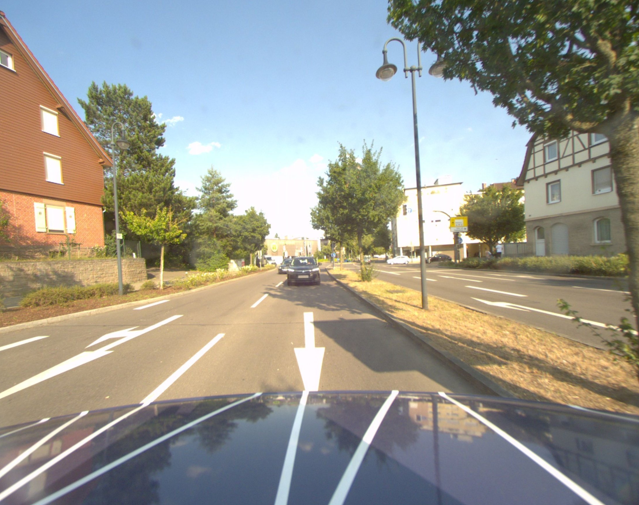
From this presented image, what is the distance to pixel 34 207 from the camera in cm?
1431

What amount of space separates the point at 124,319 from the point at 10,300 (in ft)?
28.8

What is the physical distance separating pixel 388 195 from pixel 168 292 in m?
11.0

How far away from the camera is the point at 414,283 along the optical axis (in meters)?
15.5

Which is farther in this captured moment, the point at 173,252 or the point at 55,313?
the point at 173,252

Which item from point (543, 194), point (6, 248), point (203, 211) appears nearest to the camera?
point (6, 248)

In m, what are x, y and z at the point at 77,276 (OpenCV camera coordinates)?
(-13.31, 1.29, 13.72)

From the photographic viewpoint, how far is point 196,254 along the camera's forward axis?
2790cm

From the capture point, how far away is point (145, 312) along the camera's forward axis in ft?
27.6

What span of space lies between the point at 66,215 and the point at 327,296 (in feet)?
57.6

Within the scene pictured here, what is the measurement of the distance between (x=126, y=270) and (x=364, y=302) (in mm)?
16135

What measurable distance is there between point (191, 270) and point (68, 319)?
2226cm

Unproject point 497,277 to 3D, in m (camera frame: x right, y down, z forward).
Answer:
(11.23, 1.64, 17.47)

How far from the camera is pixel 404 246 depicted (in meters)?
54.0

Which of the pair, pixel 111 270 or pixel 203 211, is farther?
pixel 203 211

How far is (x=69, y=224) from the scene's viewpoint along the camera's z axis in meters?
16.1

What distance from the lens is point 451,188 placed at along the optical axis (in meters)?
54.1

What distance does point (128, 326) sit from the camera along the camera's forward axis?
21.9 feet

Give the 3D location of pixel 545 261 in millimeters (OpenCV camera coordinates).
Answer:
(13933, 609, 17246)

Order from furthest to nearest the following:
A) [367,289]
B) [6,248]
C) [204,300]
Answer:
[6,248], [367,289], [204,300]

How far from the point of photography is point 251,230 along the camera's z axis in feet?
86.5

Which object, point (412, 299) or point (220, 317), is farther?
point (412, 299)

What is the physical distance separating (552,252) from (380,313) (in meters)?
20.2
